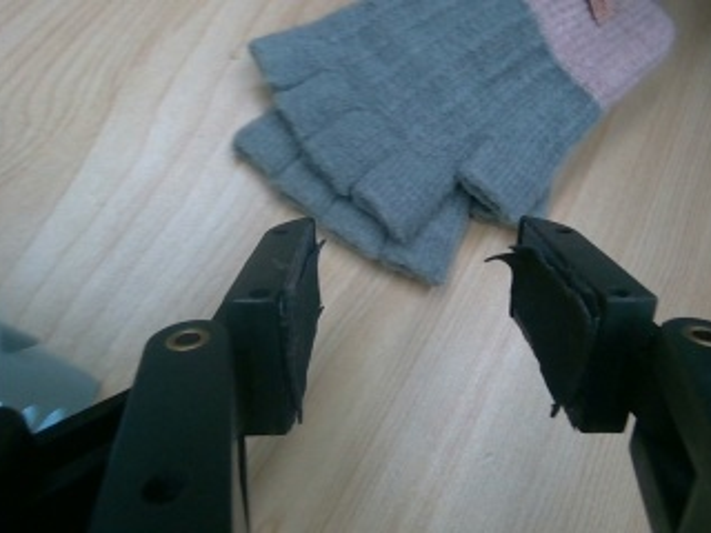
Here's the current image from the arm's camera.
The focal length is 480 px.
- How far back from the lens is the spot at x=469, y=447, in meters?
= 0.159
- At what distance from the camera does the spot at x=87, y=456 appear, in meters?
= 0.069
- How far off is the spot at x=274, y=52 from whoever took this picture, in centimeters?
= 19.2
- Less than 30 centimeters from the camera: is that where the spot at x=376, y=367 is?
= yes
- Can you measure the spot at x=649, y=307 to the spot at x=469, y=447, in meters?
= 0.103
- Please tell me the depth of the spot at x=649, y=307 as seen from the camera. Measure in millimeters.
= 71
